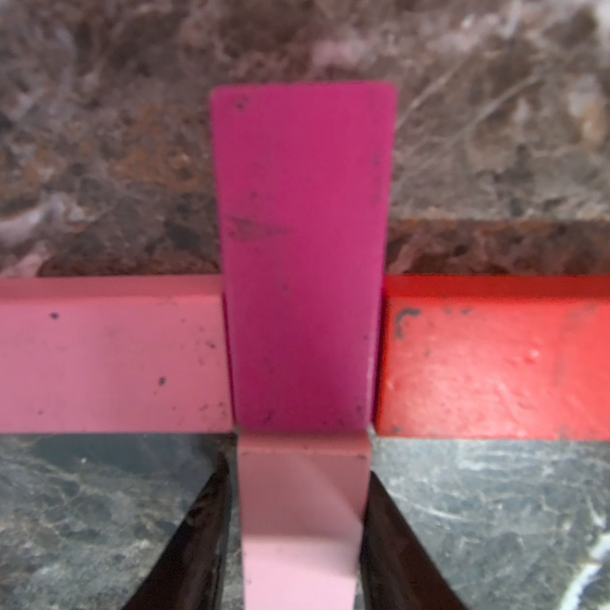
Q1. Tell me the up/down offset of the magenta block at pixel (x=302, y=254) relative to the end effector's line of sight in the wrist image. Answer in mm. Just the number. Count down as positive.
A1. -67

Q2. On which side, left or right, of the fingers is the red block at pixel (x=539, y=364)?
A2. right

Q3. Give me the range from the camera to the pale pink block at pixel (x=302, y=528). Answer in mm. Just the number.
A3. 79

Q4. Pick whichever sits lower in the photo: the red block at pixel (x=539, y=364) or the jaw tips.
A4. the jaw tips

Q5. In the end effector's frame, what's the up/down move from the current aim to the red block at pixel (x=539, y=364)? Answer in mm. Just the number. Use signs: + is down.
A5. -47

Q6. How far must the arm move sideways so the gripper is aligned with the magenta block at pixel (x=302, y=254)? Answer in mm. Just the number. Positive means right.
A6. 2

